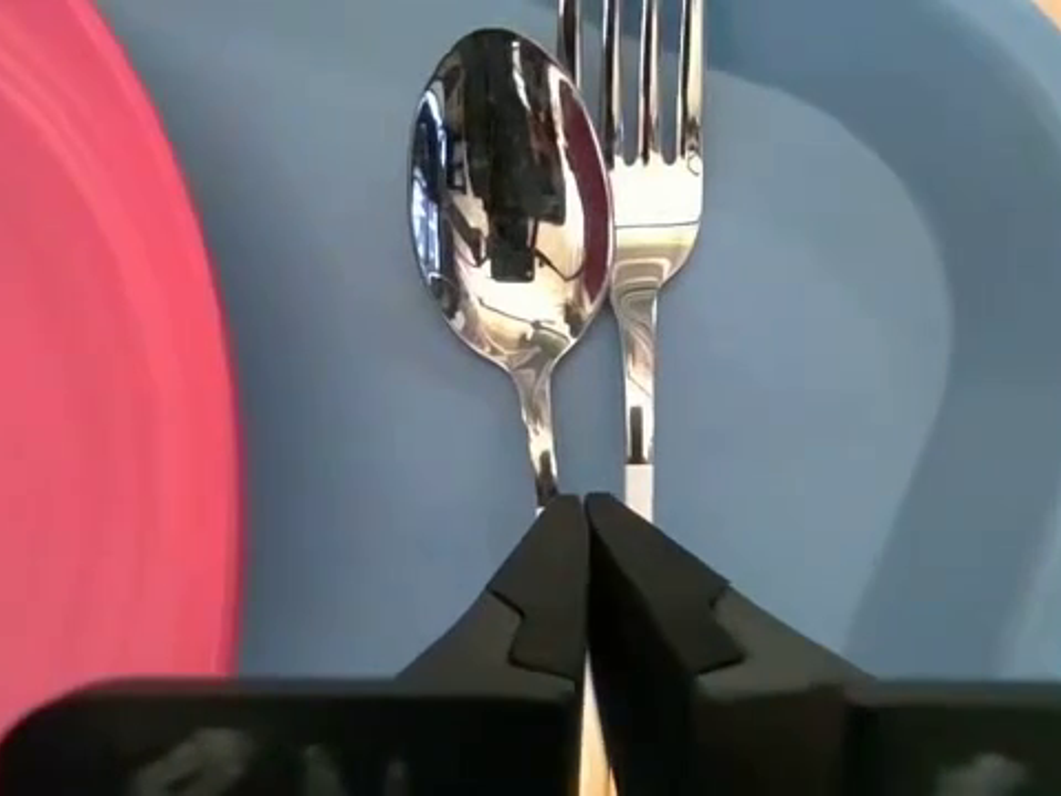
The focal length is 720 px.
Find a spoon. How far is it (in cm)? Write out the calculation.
Pixel: (509, 184)
Endpoints: (421, 269), (608, 269)
Span in pixels = 608 - 421 = 187 px
Real span ≈ 3.2 cm
Depth = focal length * real span / span in pixels = 720 * 3.2 / 187 = 12.3 cm
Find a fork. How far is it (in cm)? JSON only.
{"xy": [657, 177], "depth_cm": 12.9}
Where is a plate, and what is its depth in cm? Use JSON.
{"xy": [916, 301], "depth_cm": 12.8}
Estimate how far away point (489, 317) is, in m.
0.123
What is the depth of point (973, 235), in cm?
12.2
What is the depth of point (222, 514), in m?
0.117
